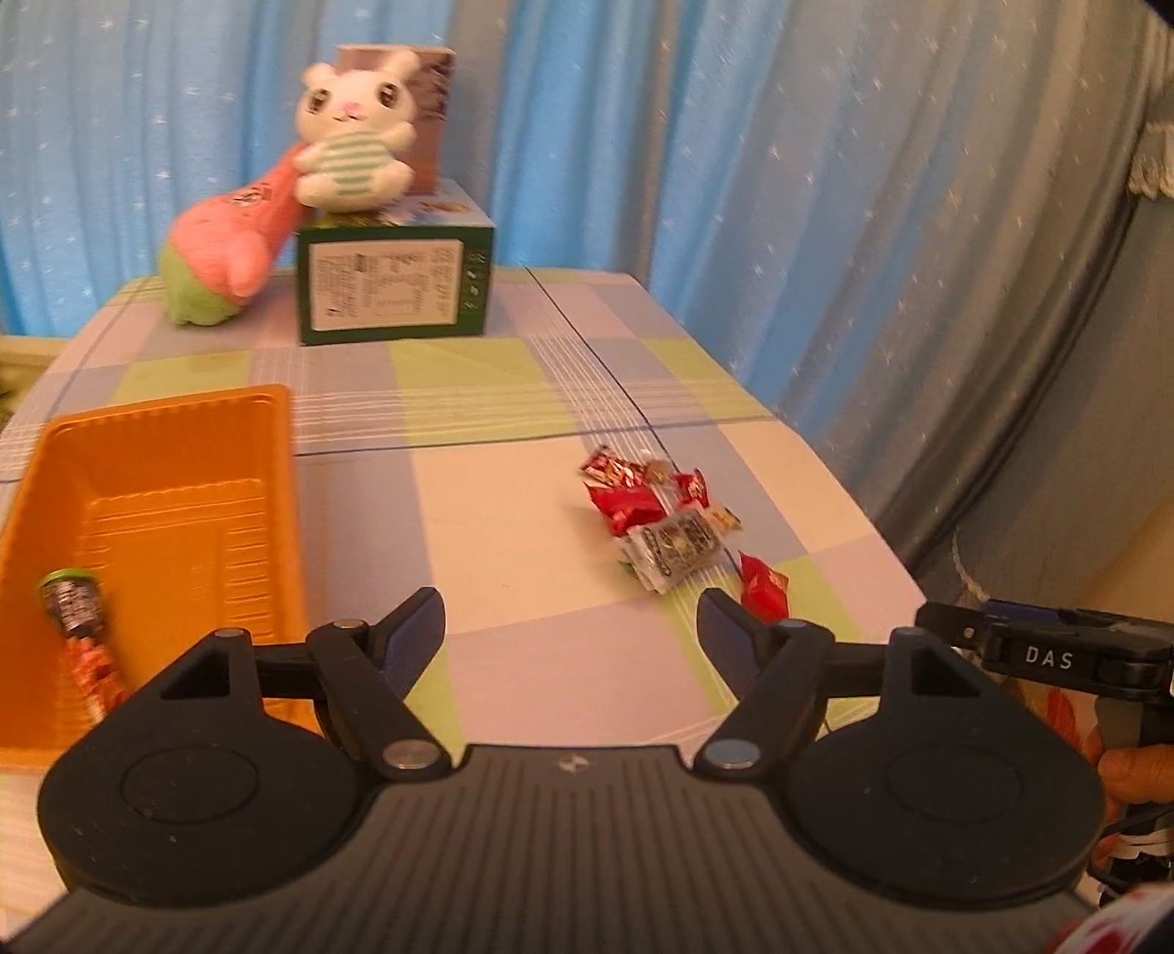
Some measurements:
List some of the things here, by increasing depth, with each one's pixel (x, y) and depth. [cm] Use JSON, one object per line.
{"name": "orange plastic tray", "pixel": [183, 511], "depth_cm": 32.3}
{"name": "red wrapped candy", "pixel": [764, 590], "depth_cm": 34.3}
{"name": "red wrapped candy", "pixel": [624, 508], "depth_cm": 38.0}
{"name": "white plush toy", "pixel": [355, 123], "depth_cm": 42.6}
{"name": "red wrapped candy", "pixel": [692, 486], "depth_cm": 43.1}
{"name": "pink green plush toy", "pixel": [222, 250], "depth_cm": 45.9}
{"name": "brown box", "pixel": [429, 87], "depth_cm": 49.6}
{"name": "green cardboard box", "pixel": [417, 266], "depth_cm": 50.6}
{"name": "blue curtain", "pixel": [842, 202], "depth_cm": 79.7}

